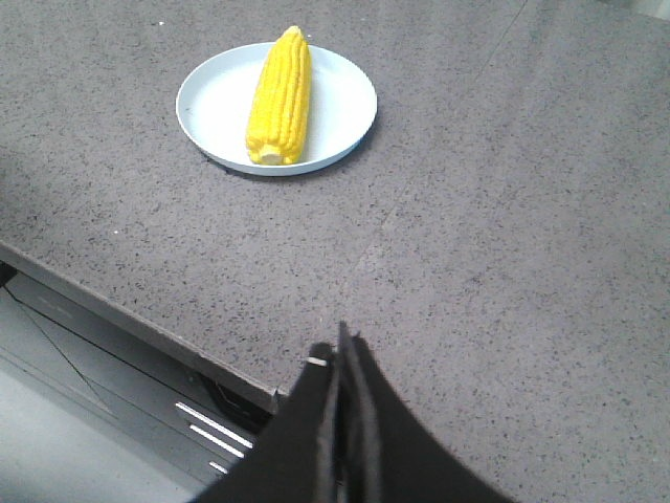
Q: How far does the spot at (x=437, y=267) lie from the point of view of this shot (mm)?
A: 392 mm
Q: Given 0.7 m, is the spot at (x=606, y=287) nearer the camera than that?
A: yes
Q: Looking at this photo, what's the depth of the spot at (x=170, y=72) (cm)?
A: 53.2 cm
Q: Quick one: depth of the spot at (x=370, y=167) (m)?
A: 0.457 m
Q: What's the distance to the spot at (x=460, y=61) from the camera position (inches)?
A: 22.2 in
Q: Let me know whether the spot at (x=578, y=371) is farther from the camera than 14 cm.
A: yes
